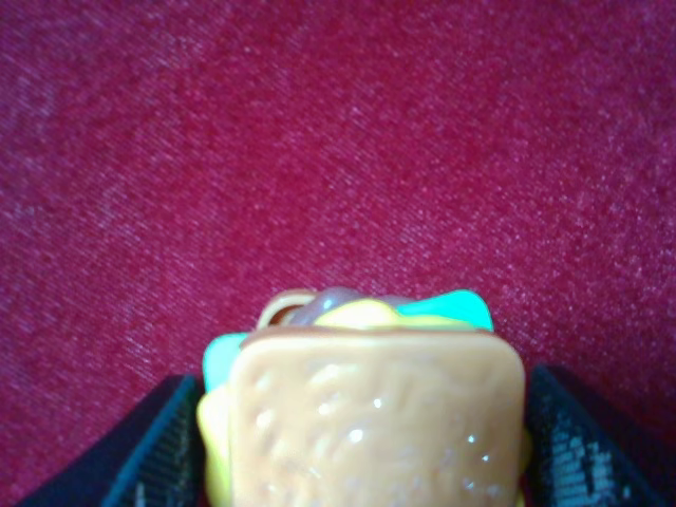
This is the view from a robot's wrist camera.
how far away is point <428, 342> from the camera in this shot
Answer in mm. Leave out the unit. 97
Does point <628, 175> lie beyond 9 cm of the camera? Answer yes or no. yes
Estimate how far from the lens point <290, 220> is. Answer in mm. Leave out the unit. 121
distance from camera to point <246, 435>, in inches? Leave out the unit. 3.8
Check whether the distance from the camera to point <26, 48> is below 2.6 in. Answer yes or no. no
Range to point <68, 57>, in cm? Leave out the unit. 11.5
